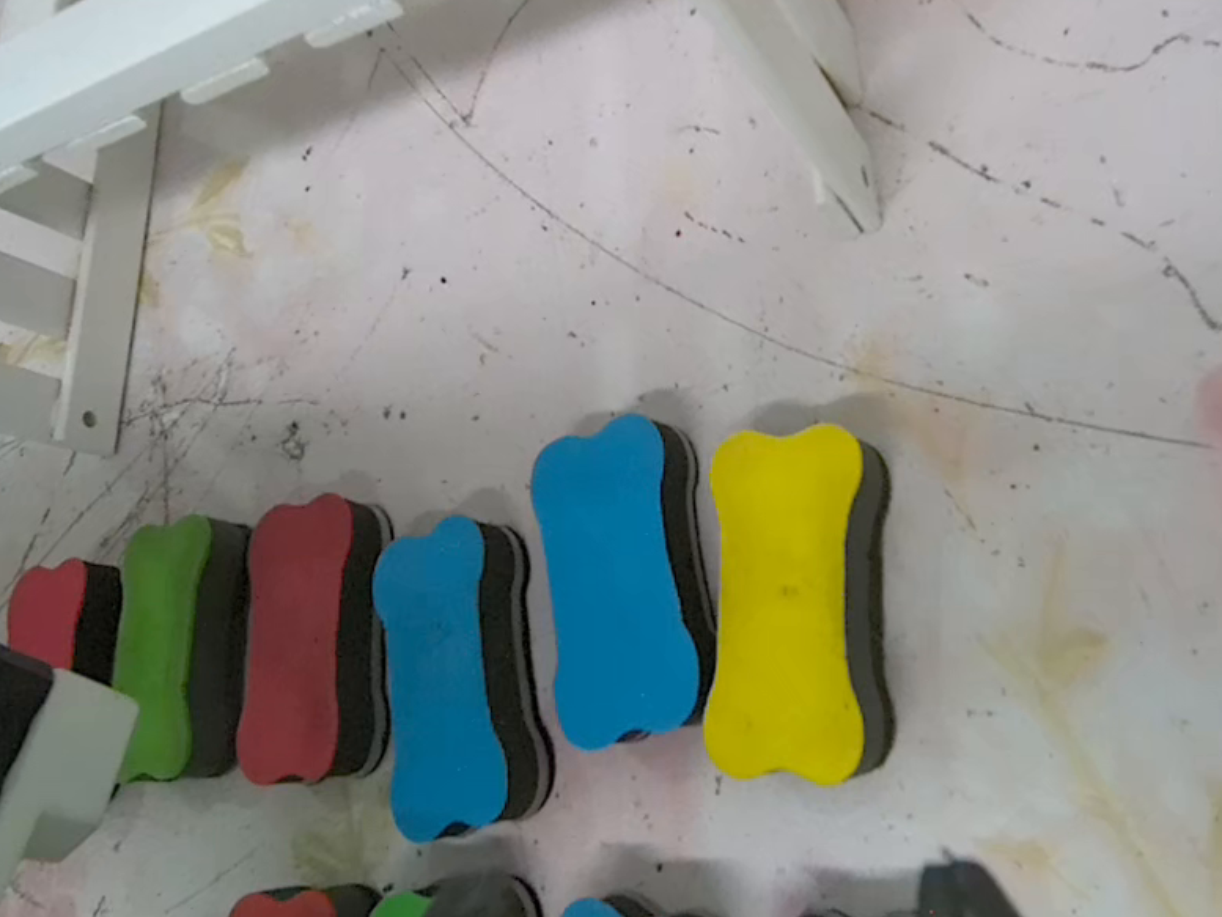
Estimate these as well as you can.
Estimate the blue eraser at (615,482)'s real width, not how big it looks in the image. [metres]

0.039 metres

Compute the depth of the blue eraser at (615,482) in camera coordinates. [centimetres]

26.3 centimetres

